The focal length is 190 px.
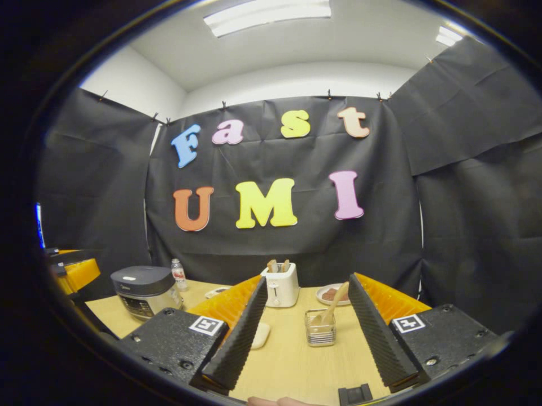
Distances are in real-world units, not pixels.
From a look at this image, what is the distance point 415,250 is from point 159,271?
52.53 inches

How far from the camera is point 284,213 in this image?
101.1 centimetres

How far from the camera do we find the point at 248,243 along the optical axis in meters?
1.001

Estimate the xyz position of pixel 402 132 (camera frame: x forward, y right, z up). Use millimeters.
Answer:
(931, 887, 583)

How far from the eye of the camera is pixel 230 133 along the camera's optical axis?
3.874 feet

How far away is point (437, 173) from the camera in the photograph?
65.5cm

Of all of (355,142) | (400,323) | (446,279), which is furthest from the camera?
(355,142)

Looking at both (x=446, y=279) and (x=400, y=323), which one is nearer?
(x=400, y=323)

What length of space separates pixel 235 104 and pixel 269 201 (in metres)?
1.046

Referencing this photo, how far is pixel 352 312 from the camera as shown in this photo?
0.507 metres

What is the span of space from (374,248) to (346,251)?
0.529 feet

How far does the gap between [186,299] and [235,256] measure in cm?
41.2

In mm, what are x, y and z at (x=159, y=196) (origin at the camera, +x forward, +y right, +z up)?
(1093, -787, 54)

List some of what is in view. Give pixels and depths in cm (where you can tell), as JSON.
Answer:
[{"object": "white toaster", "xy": [279, 286], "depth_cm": 63.7}, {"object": "small bottle", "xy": [179, 274], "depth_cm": 79.6}, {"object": "dark-lidded rice cooker", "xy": [145, 290]}, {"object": "wooden spoon", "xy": [332, 304], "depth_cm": 38.6}, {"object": "clear chopstick holder", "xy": [320, 328]}]

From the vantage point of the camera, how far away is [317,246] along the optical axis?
0.934 meters

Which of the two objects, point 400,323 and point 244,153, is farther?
point 244,153

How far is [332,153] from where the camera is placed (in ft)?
3.390

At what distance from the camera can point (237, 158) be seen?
44.13 inches
